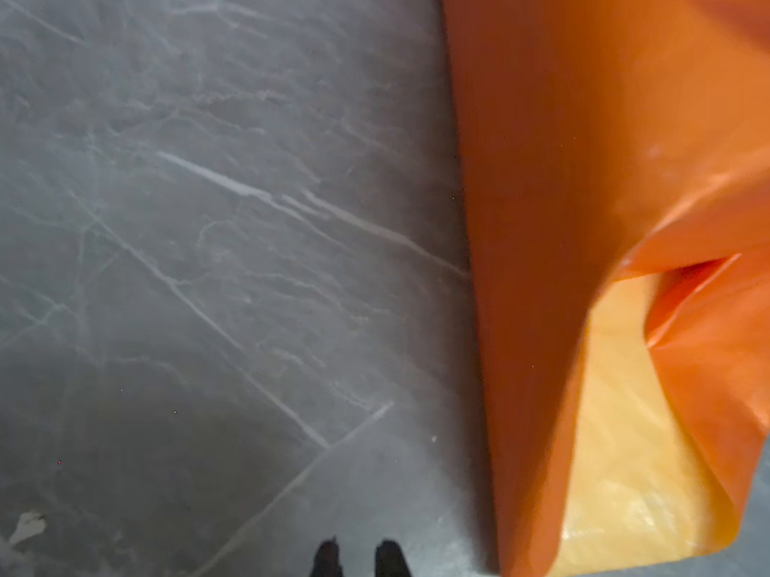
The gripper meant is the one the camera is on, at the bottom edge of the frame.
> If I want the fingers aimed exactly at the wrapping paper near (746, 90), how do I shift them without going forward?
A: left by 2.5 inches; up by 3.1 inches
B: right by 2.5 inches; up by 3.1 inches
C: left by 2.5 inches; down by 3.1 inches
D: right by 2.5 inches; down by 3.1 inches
B
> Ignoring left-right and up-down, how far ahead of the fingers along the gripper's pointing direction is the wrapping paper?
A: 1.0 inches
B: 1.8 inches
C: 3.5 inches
A
